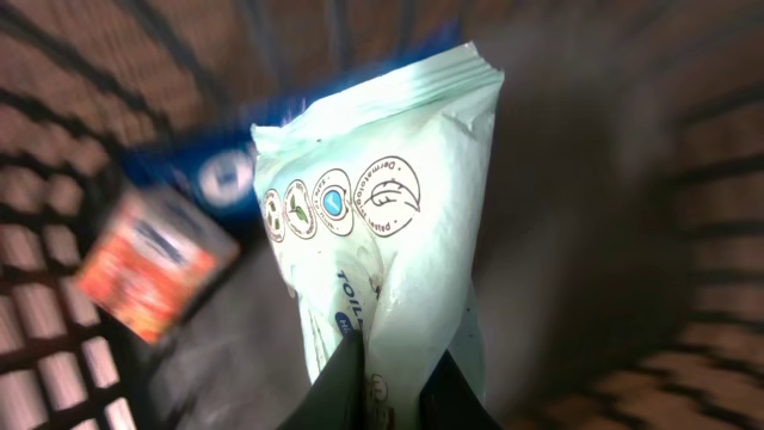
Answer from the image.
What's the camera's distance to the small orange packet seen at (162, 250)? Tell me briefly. From the viewpoint of this photo, the small orange packet seen at (162, 250) is 19.4cm away.
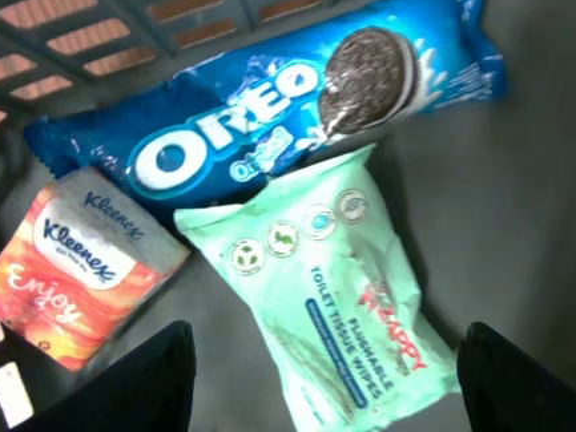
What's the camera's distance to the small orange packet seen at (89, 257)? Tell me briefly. From the viewpoint of this photo, the small orange packet seen at (89, 257) is 15.3cm away.
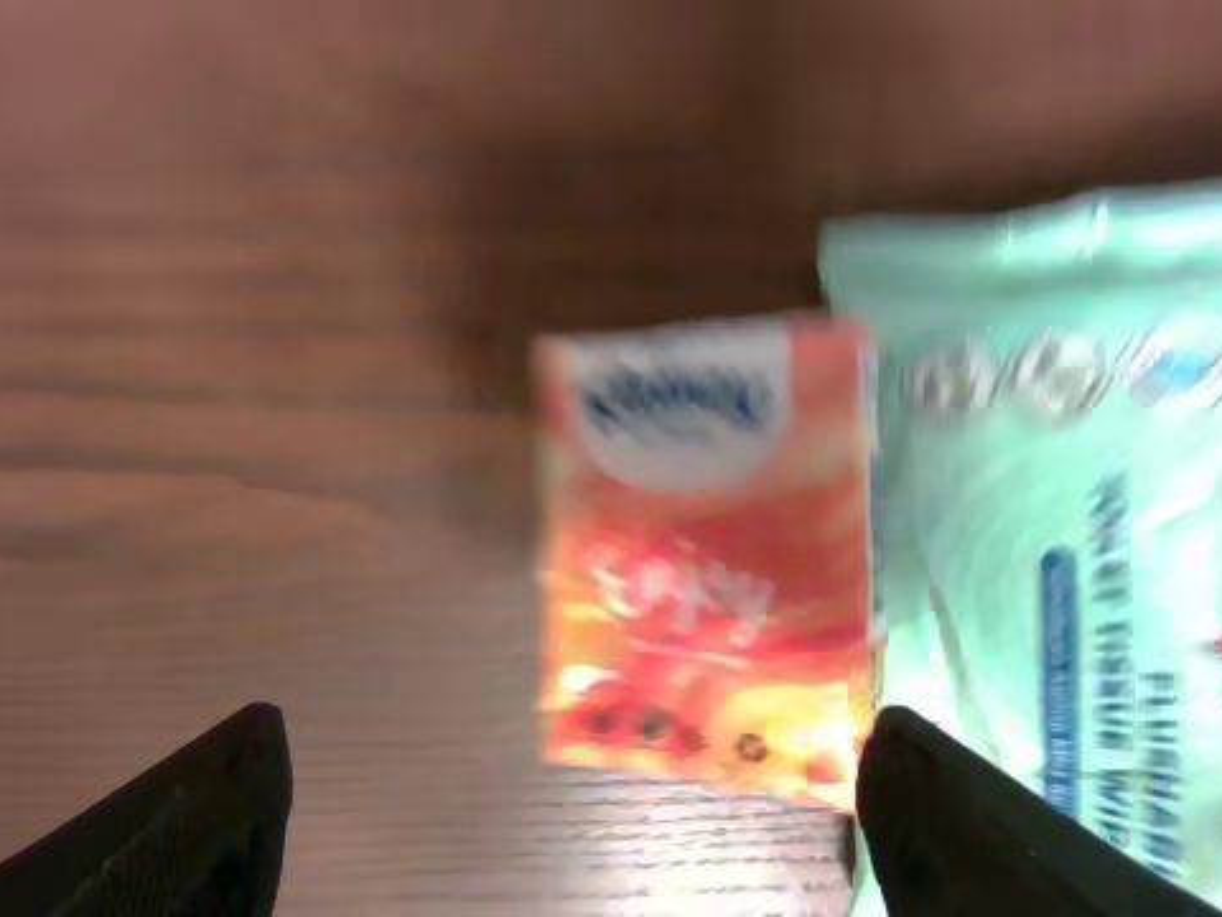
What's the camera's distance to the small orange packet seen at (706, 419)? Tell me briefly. From the viewpoint of this photo, the small orange packet seen at (706, 419) is 12.5cm away.
